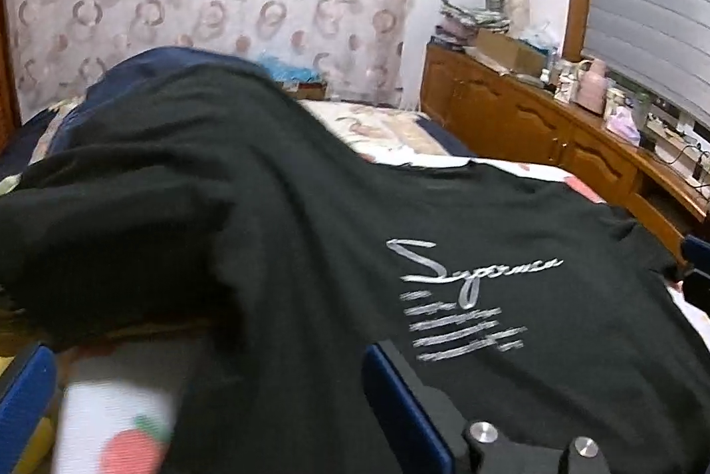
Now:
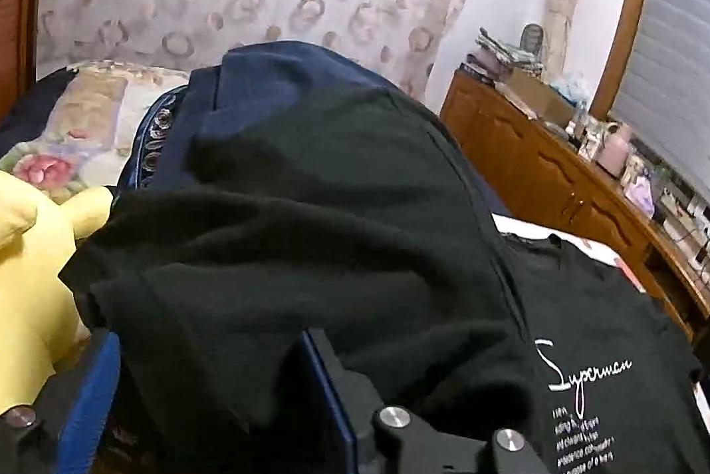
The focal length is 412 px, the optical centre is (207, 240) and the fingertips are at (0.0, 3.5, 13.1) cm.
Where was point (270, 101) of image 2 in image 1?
[123, 93]
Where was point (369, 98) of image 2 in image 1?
[188, 72]
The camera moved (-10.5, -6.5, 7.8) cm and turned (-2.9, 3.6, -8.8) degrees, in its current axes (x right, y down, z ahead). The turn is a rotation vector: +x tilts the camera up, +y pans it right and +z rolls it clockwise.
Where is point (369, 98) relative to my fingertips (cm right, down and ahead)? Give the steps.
Match in image 1: (188, 72)
Lens distortion: too large to triangulate
Depth ≈ 20.7 cm
Right of the camera ≈ 9.0 cm
Down from the camera ≈ -7.9 cm
From the fingertips = (right, down, depth) - fingertips = (9.0, -7.9, 20.7) - (0.0, 3.5, 13.1) = (9.0, -11.4, 7.6) cm
Is that point where the fingertips would close? no
